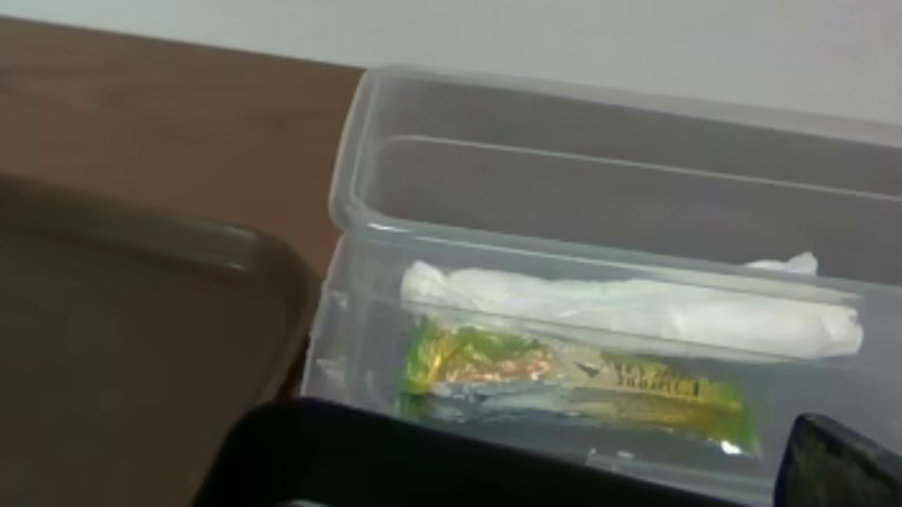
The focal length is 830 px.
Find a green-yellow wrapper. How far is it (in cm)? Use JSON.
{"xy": [482, 373], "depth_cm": 32.1}
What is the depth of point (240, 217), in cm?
43.5
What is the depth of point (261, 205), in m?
0.448
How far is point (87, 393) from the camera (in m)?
0.317
